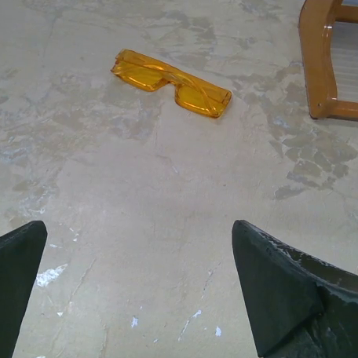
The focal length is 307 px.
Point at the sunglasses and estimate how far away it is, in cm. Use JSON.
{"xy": [170, 83], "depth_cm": 37.6}
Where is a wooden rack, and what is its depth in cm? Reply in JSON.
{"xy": [319, 56], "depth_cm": 35.1}
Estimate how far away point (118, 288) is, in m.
0.27
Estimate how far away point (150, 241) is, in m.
0.29
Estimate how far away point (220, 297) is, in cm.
26.9
